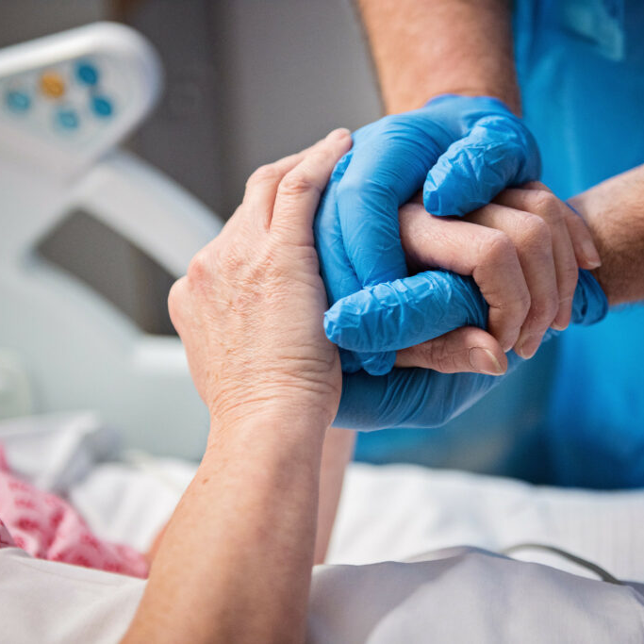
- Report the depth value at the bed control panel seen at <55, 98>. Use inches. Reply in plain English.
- The distance from the camera to the bed control panel seen at <55, 98> is 23.8 in.
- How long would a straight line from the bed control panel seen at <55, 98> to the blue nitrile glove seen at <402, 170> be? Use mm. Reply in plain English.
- The bed control panel seen at <55, 98> and the blue nitrile glove seen at <402, 170> sit about 303 mm from each other.
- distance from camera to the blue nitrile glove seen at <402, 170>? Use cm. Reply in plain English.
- Measured from the camera, the blue nitrile glove seen at <402, 170> is 42.2 cm away.
